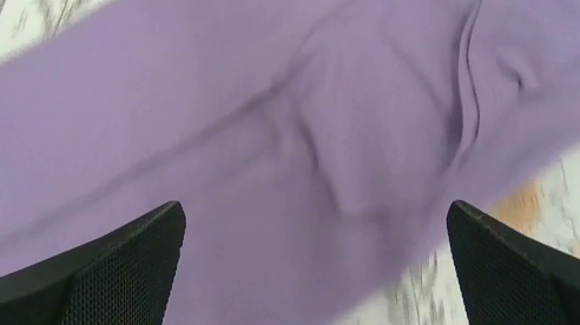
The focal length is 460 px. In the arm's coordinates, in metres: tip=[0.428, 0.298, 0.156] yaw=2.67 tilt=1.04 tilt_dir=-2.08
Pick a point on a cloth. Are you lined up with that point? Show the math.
Cloth: at (406, 77)
Spot straight below the gripper: (304, 220)
Gap right in the image ~ 0.064 m
Gap up in the image ~ 0.092 m
Image right, in the arm's axes = (cos(yaw), sin(yaw)) = (cos(2.67), sin(2.67)) = (-0.891, 0.454)
Image up, in the arm's axes = (-sin(yaw), cos(yaw)) = (-0.454, -0.891)
Move = gap right * image right + gap up * image up = 0.064 * (-0.891, 0.454) + 0.092 * (-0.454, -0.891) = (-0.099, -0.053) m
Target = tip + move = (0.428, 0.298) + (-0.099, -0.053) = (0.329, 0.245) m
Length of the move = sqrt((-0.099)**2 + (-0.053)**2) = 0.112 m
Lined up (within 0.02 m)? 0.112 >= 0.02, so no
